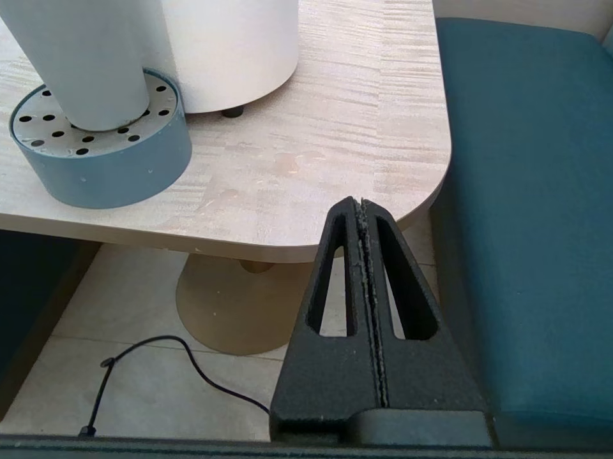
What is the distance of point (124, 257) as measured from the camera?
1.181 meters

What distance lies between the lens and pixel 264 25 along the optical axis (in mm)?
337

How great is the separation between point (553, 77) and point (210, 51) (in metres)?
0.981

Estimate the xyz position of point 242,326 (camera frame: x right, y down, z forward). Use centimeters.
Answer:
(-15.5, 24.0, 102.8)

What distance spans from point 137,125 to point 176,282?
2.896 ft

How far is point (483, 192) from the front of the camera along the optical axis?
744 mm

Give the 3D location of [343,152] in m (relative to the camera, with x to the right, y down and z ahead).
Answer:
(0.033, -0.065, 0.352)

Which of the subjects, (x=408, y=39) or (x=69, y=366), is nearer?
(x=408, y=39)

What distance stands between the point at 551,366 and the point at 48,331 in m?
1.053

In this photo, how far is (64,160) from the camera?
277 millimetres

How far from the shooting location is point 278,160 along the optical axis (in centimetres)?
34.6

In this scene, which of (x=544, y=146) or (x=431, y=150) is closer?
(x=431, y=150)

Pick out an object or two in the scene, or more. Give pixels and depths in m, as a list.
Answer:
- blue perforated drip tray (108, 169): 0.285 m
- grey-green cup (81, 64): 0.258 m

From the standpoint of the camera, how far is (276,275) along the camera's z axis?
1.131 metres

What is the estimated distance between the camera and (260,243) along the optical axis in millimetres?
289

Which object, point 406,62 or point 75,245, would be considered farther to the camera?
point 75,245

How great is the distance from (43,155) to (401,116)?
11.41 inches

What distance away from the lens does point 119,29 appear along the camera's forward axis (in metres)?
0.262
